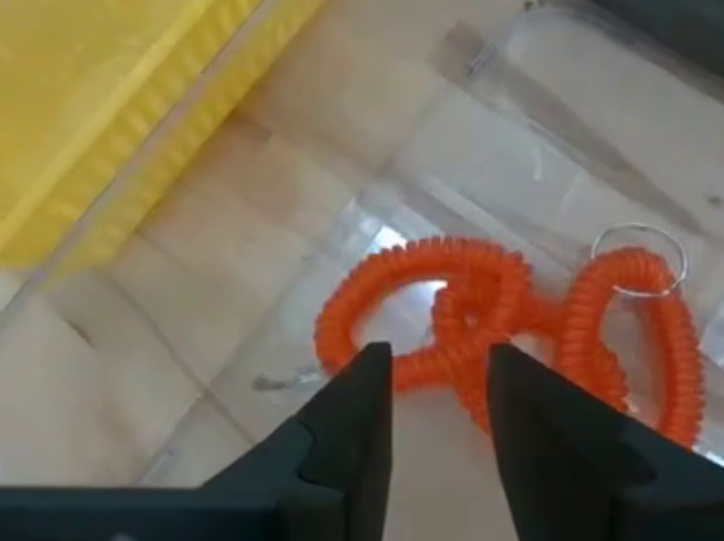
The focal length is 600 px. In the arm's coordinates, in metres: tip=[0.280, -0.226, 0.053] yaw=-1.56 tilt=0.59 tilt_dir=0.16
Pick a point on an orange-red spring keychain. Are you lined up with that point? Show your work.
Orange-red spring keychain: pixel (489, 306)
Where the gripper would land: (445, 373)
Error right in the image ≈ 0.012 m
Error up in the image ≈ 0.018 m
Image right, in the arm's axes = (cos(yaw), sin(yaw)) = (cos(-1.56), sin(-1.56)) = (0.011, -1.000)
Image up, in the arm's axes = (-sin(yaw), cos(yaw)) = (1.000, 0.011)
Move = error right × image right + error up × image up = 0.012 × (0.011, -1.000) + 0.018 × (1.000, 0.011) = (0.018, -0.012) m
Target = tip + move = (0.280, -0.226) + (0.018, -0.012) = (0.298, -0.238) m
Distance to move = √(0.018² + (-0.012)²) = 0.022 m
Lined up (within 0.02 m)? 0.022 ≥ 0.02, so no
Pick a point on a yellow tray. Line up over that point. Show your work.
Yellow tray: pixel (2, 46)
Where the gripper would land: (445, 373)
Error right in the image ≈ -0.151 m
Error up in the image ≈ 0.112 m
Image right, in the arm's axes = (cos(yaw), sin(yaw)) = (cos(-1.56), sin(-1.56)) = (0.011, -1.000)
Image up, in the arm's axes = (-sin(yaw), cos(yaw)) = (1.000, 0.011)
Move = error right × image right + error up × image up = -0.151 × (0.011, -1.000) + 0.112 × (1.000, 0.011) = (0.110, 0.152) m
Target = tip + move = (0.280, -0.226) + (0.110, 0.152) = (0.390, -0.074) m
Distance to move = √(0.110² + 0.152²) = 0.188 m
Lined up already (within 0.02 m)? 0.188 ≥ 0.02, so no
